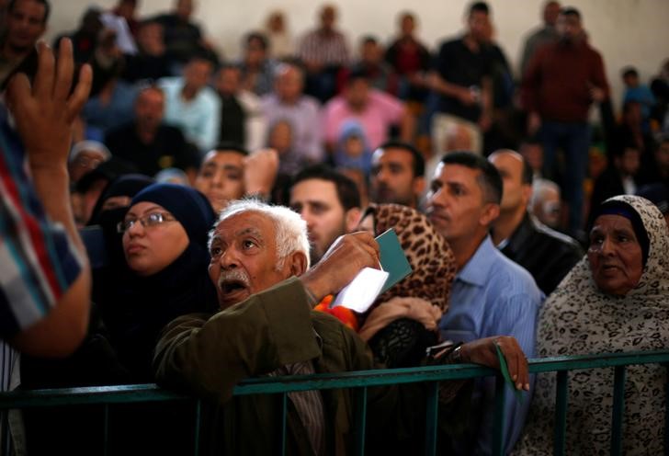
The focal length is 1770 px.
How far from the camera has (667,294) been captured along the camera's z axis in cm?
627

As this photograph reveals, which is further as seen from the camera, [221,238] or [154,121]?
[154,121]

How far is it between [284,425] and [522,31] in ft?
74.7

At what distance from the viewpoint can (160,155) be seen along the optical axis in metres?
16.2

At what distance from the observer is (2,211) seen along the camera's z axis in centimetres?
279

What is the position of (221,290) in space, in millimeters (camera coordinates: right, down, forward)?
(-340, 189, 5297)

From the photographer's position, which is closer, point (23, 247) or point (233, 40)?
point (23, 247)

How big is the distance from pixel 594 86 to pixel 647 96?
919mm

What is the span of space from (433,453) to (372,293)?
798 mm

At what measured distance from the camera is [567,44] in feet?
53.0

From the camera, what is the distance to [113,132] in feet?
53.0

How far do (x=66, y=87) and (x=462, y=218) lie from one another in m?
4.60

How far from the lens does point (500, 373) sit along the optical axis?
16.7ft

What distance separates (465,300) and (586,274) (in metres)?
0.63

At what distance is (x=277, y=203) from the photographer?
1023 cm

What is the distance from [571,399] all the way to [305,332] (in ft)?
6.91

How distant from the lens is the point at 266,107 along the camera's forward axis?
2055cm

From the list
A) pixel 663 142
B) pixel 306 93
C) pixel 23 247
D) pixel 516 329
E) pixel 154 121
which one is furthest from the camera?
pixel 306 93

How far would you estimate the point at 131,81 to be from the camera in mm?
19187

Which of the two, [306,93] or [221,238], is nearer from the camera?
[221,238]

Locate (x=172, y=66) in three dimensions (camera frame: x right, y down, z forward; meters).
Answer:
(-1.89, -1.88, 20.62)

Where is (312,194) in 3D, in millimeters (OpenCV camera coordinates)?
(-112, -173, 9125)

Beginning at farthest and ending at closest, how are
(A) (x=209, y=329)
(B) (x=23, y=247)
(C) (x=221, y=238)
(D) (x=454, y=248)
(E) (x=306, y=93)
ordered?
(E) (x=306, y=93) → (D) (x=454, y=248) → (C) (x=221, y=238) → (A) (x=209, y=329) → (B) (x=23, y=247)
